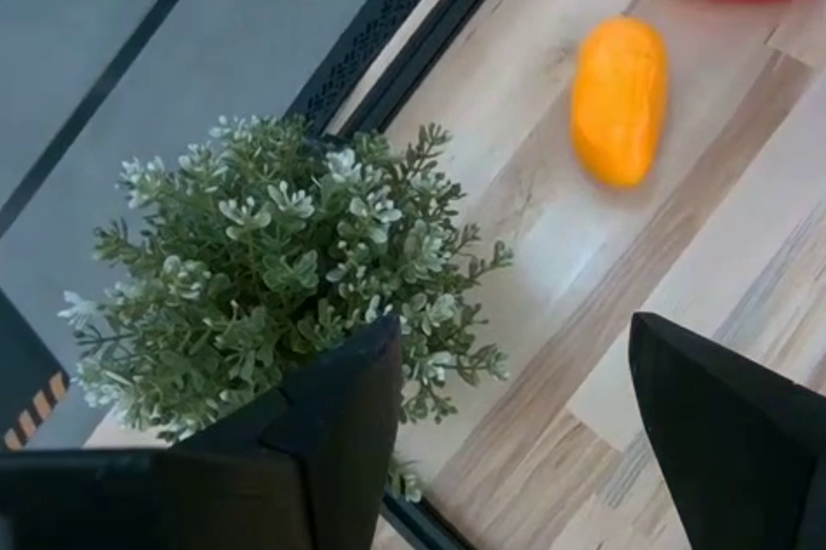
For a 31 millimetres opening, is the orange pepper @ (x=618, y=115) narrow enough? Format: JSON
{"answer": false}
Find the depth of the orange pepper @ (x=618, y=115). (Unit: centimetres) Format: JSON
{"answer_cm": 33.8}
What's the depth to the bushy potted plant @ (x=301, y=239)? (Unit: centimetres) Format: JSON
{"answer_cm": 22.3}
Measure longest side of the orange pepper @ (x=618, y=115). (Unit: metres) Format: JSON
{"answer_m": 0.109}
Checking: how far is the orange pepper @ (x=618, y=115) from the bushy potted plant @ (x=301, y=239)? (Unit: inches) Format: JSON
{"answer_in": 8.2}
